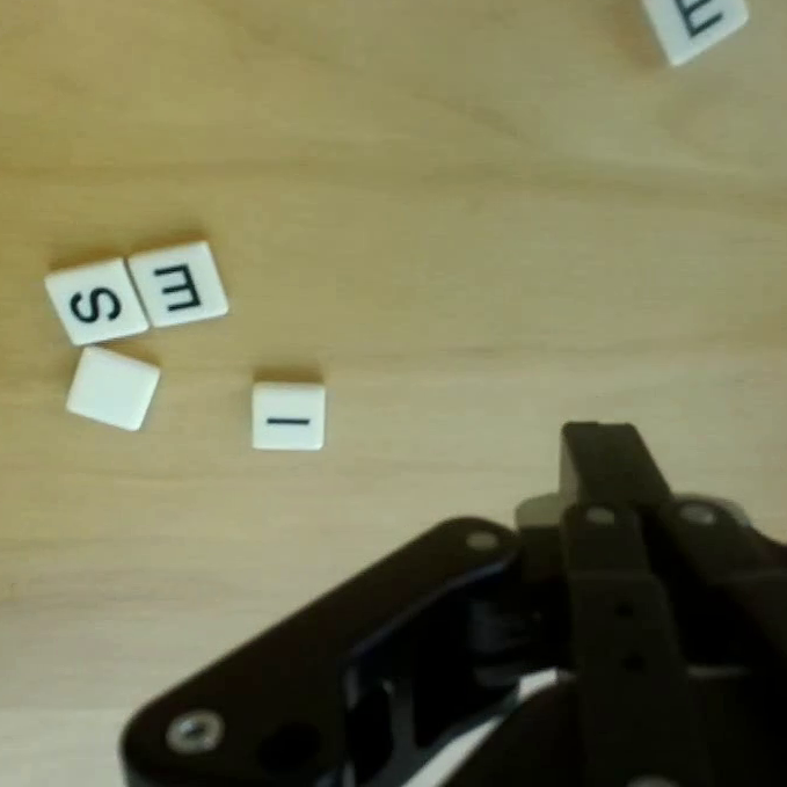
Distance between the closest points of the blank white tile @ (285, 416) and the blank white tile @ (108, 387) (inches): 0.9 inches
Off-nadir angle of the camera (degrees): 32°
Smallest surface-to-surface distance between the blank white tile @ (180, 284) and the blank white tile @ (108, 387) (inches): 0.5 inches
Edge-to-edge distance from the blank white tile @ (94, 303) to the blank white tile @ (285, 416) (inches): 1.2 inches
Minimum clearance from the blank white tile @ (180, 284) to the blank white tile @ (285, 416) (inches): 0.9 inches
